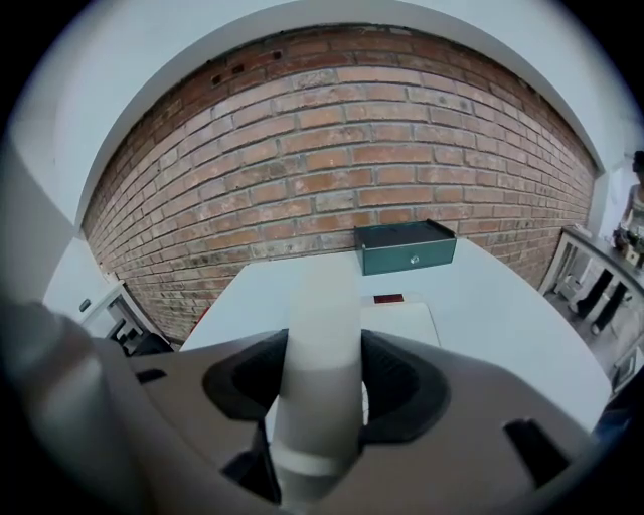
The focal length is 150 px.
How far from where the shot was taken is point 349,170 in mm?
376

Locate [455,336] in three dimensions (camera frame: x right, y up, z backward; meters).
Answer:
(0.207, -0.125, -0.179)

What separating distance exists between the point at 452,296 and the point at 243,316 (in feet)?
1.437

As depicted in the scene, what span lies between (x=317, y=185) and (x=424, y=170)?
1.032 ft

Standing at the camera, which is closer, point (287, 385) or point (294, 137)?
point (287, 385)

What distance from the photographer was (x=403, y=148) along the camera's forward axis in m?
0.337

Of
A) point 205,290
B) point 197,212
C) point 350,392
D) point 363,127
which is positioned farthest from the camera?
point 205,290

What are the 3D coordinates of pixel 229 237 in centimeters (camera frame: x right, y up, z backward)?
(-32.9, 6.8, -48.0)

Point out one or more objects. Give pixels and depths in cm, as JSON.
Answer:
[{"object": "handset", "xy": [320, 342], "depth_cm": 8.1}]

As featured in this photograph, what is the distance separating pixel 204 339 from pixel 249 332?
10.6cm

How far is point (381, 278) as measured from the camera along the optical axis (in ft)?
1.118

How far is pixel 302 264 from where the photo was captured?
0.463m

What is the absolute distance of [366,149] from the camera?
0.347 metres

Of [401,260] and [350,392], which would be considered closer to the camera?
[350,392]

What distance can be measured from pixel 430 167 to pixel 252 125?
520mm

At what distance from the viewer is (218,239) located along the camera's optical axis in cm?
48.5

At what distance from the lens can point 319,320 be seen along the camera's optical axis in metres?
0.092

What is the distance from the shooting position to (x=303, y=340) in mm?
84
